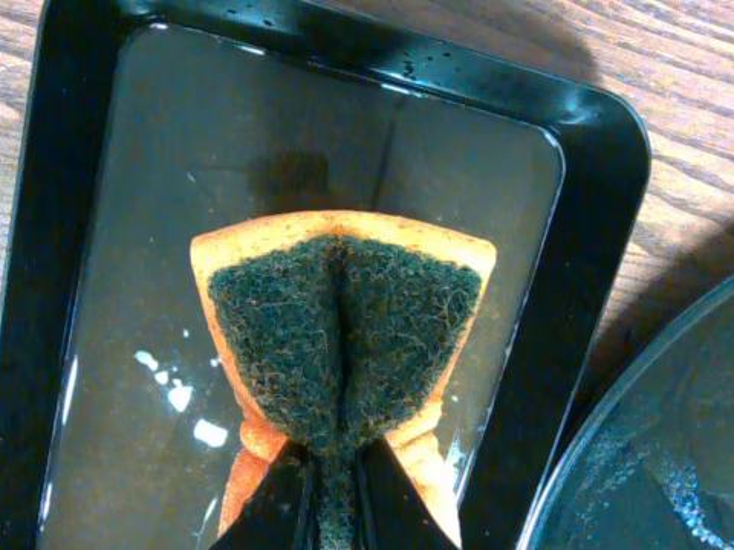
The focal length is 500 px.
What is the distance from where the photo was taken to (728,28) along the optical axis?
0.20 metres

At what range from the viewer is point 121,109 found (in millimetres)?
169

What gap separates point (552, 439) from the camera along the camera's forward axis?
180 mm

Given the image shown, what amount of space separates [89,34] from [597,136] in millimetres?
170

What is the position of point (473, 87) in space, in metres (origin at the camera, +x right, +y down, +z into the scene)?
(0.037, -0.066, 0.176)

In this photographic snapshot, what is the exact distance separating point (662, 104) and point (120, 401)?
0.807 ft

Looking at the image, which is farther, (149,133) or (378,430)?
(149,133)

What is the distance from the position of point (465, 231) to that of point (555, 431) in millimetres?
80

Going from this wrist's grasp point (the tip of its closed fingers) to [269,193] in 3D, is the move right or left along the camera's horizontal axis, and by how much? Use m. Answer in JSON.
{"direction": "left", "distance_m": 0.029}

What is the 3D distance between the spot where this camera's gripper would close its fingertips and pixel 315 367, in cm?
2.0

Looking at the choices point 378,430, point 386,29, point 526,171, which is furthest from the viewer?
point 526,171

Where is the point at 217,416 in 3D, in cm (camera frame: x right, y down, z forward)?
(-6.1, 5.7, 19.7)

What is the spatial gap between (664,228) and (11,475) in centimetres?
26.9

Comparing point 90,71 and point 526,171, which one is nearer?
point 90,71

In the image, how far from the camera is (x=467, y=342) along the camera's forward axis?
0.682ft

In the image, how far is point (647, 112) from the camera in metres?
0.20

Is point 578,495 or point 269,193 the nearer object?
point 269,193

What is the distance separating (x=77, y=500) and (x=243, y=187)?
0.14 meters

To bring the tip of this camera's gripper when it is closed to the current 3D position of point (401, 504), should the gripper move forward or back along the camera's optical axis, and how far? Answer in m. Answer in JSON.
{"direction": "back", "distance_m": 0.031}

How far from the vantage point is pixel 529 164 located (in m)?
0.20

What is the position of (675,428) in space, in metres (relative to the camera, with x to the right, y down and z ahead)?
(0.138, 0.069, 0.231)

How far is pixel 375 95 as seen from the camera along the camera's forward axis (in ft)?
0.60

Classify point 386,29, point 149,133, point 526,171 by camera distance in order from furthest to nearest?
point 526,171 > point 149,133 > point 386,29

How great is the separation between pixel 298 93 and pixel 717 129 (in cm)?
17.1

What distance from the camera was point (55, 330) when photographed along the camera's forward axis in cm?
17.0

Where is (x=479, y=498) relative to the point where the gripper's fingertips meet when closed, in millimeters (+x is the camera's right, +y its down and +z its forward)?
(54, 60, 116)

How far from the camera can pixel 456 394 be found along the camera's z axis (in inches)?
8.33
